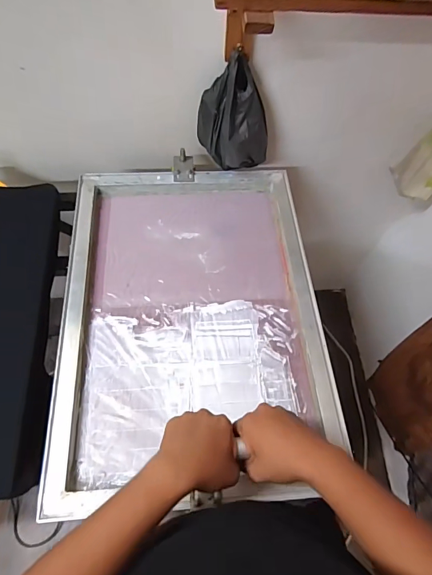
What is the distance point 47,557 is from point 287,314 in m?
0.518

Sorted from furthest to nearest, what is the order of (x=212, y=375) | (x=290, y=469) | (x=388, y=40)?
1. (x=388, y=40)
2. (x=212, y=375)
3. (x=290, y=469)

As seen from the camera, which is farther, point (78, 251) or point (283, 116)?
point (283, 116)

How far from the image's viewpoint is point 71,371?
639 millimetres

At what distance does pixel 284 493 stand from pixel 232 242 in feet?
1.523

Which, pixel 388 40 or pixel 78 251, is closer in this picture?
pixel 78 251

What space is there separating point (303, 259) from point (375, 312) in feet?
2.577

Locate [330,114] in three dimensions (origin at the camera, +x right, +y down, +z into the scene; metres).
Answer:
(0.340, -0.513, 1.146)

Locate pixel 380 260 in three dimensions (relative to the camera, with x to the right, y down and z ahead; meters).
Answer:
(0.569, -0.092, 1.333)

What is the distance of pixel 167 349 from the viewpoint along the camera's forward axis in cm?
69.0

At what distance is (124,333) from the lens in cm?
69.8

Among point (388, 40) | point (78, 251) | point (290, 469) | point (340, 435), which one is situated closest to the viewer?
point (290, 469)

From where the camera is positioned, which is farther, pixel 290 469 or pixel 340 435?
pixel 340 435

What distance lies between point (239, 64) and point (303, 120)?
0.510m

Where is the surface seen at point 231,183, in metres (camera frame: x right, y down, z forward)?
(0.035, -0.232, 0.863)

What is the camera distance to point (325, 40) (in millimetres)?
1004

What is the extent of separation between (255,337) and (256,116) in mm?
460

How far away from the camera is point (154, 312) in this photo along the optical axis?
2.379 feet

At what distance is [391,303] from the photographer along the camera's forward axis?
1.329 metres

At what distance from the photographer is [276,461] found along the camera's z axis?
18.20 inches

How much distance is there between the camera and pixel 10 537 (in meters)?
1.219

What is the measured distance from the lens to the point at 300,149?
1.255 metres

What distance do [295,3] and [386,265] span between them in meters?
0.975
